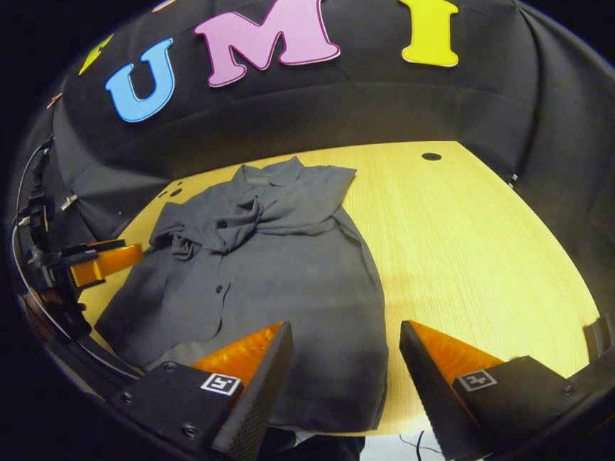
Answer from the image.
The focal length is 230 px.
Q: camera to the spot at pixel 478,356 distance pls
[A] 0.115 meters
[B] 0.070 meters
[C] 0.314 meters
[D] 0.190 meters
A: [B]
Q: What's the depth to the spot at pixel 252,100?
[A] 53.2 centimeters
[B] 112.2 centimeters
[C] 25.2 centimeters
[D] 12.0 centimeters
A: [A]
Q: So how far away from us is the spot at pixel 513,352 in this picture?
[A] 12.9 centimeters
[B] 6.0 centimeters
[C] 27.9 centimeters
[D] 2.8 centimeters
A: [A]
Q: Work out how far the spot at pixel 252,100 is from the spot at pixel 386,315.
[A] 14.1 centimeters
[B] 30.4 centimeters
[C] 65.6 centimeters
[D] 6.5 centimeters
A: [C]
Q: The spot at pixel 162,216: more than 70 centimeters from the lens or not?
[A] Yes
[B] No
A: [B]
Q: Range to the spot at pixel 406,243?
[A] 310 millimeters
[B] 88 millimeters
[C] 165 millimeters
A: [A]
